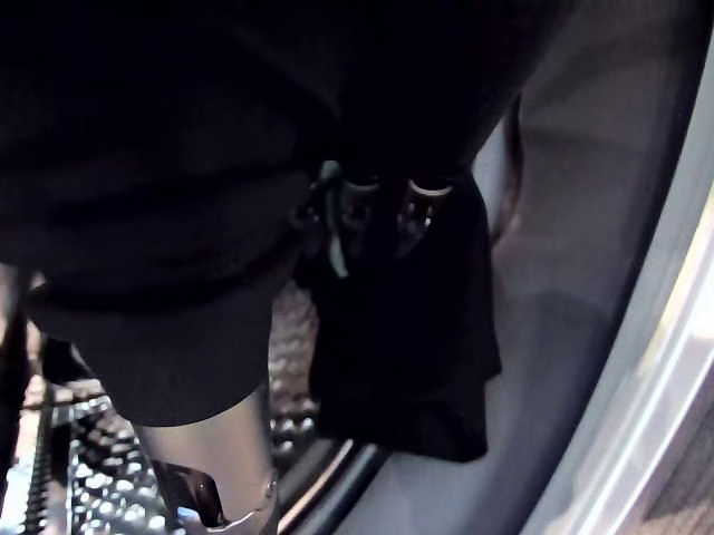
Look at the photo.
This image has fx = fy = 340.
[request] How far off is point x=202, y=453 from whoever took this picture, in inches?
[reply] About 2.6in
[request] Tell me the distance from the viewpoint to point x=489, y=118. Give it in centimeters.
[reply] About 6.2cm
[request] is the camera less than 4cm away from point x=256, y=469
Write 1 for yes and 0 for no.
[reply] 0
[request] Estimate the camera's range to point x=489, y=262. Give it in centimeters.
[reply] About 11.6cm
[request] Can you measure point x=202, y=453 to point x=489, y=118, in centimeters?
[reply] About 8.4cm
